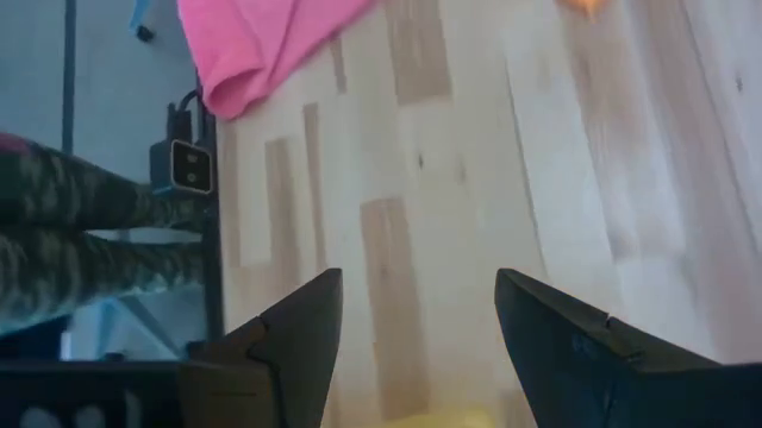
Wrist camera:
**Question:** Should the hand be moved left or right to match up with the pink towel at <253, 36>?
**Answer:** Left.

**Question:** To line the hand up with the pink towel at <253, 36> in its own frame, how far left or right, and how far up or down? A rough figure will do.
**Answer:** Left: 14 cm, up: 9 cm.

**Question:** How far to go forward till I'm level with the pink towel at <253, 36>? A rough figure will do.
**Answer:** Around 31 cm.

